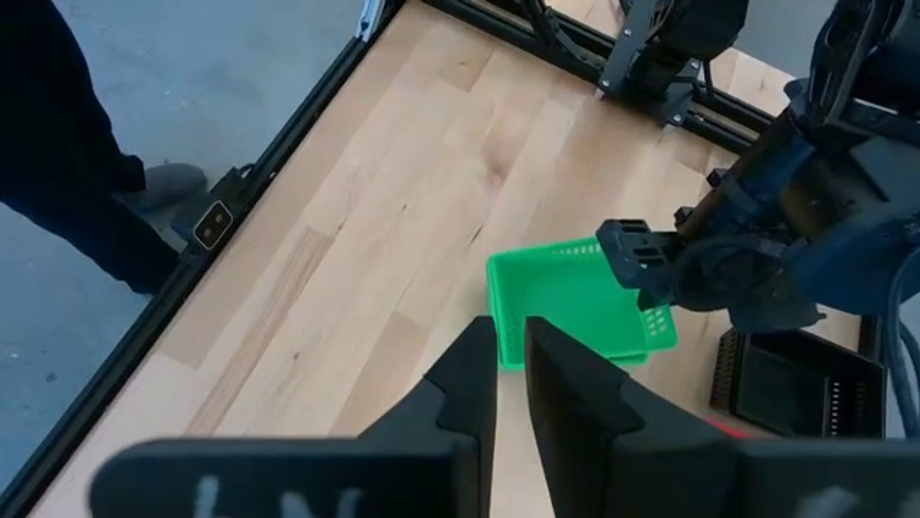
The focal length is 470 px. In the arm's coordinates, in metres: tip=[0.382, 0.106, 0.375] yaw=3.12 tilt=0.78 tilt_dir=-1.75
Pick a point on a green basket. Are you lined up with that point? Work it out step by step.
Green basket: pixel (554, 282)
Where the gripper would land if it went straight down: (408, 429)
Offset right in the picture ≈ 0.144 m
Offset up in the picture ≈ 0.146 m
Picture right, in the arm's axes = (cos(yaw), sin(yaw)) = (cos(3.12), sin(3.12)) = (-1.000, 0.022)
Picture up, in the arm's axes = (-sin(yaw), cos(yaw)) = (-0.022, -1.000)
Move = offset right × picture right + offset up × picture up = 0.144 × (-1.000, 0.022) + 0.146 × (-0.022, -1.000) = (-0.147, -0.143) m
New position = tip + move = (0.382, 0.106) + (-0.147, -0.143) = (0.235, -0.037) m
Distance to move = √((-0.147)² + (-0.143)²) = 0.205 m
Lined up (within 0.02 m)? 0.205 ≥ 0.02, so no
